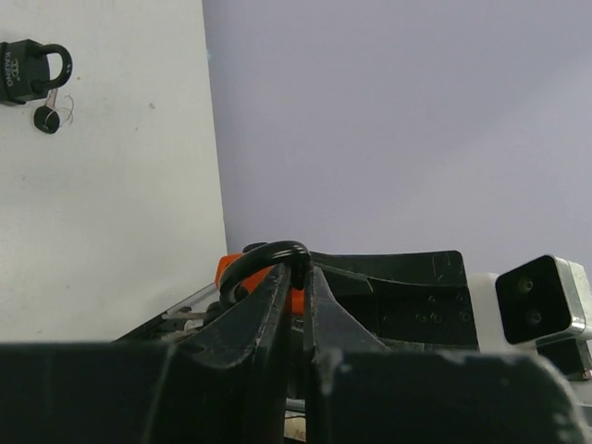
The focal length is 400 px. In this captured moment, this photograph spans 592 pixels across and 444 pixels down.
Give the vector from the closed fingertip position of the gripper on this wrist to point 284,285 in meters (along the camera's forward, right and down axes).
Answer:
(-0.025, -0.005, 0.001)

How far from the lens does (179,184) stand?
2.236ft

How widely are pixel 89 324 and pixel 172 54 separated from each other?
0.440 meters

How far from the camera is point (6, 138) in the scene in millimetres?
412

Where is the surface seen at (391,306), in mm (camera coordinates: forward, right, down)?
(220, 53, 47)

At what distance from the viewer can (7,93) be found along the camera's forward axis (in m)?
0.396

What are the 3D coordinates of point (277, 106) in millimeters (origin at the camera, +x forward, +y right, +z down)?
(799, -35, -228)

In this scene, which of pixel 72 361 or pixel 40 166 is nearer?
pixel 72 361

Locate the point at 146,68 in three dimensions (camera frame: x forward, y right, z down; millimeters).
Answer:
(608, -223, -229)

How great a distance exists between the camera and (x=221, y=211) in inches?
32.17

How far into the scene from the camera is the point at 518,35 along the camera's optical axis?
0.656 meters

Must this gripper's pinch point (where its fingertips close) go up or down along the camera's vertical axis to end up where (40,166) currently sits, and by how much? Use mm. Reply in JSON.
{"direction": "up", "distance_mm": 79}

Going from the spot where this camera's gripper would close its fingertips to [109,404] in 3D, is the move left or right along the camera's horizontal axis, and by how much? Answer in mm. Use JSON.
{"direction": "left", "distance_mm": 16}

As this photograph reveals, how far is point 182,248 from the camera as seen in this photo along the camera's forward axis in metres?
0.687

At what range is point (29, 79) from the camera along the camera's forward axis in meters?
0.386

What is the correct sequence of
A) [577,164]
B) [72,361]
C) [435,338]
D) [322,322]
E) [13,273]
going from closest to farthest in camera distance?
[72,361] < [322,322] < [435,338] < [13,273] < [577,164]

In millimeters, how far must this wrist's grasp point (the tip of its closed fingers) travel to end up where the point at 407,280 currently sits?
84

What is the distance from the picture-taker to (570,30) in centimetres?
63.4

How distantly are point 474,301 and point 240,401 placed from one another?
206 mm

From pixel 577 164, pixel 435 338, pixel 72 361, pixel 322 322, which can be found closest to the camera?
pixel 72 361

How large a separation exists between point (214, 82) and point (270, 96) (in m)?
0.123

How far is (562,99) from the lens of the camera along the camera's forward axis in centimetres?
65.8

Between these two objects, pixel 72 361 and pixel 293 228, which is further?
pixel 293 228

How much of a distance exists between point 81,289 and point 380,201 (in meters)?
0.526

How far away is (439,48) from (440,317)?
2.062 feet

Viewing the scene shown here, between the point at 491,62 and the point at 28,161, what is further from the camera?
the point at 491,62

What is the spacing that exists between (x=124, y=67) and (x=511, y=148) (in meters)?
0.642
